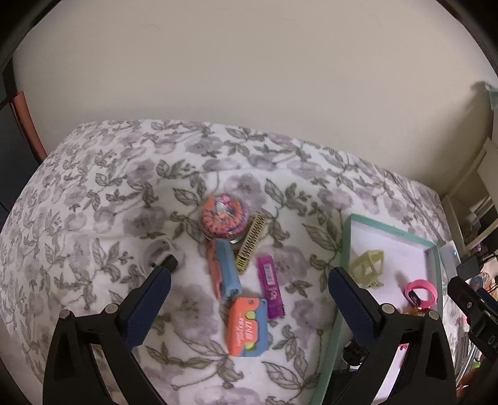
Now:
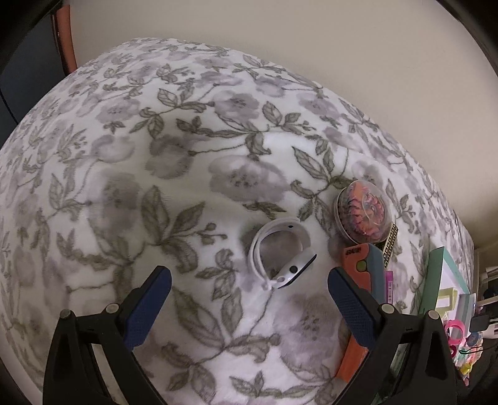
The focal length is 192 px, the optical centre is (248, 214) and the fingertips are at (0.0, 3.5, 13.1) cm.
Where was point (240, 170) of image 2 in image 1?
[139, 217]
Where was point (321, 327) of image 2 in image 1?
[200, 308]
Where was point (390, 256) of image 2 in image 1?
[258, 243]
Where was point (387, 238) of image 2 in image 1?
[250, 229]
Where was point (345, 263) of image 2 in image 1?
[208, 257]
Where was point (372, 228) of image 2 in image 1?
[227, 226]
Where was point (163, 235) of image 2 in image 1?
[104, 263]
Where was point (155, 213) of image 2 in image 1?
[99, 253]
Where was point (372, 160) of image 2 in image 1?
[246, 170]
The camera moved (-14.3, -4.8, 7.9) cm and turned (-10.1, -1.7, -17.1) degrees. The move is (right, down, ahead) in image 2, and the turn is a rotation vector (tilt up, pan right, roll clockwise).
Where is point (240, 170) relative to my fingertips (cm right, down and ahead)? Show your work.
Match in image 1: (139, 217)
Lens distortion: too large to triangulate
Estimated depth ≈ 18.6 cm
Right of the camera = (x - centre x) × depth / focal length = (240 - 248) × 18.6 / 192 = -0.8 cm
Down from the camera = (y - centre y) × depth / focal length = (170 - 214) × 18.6 / 192 = -4.3 cm
From the fingertips = (right, down, depth) - fingertips = (-0.8, -4.3, 18.6) - (0.0, 3.5, 13.1) = (-0.8, -7.8, 5.5) cm
Between the fingers? no
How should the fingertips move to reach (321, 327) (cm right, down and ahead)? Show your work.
Match in image 1: (200, 308)
Lens distortion: too large to triangulate
Estimated depth ≈ 14.4 cm
Right of the camera ≈ 6.7 cm
Down from the camera ≈ 10.3 cm
From the fingertips = (right, down, depth) - fingertips = (6.7, 10.3, 14.4) - (0.0, 3.5, 13.1) = (6.7, 6.8, 1.3) cm
Between the fingers? no
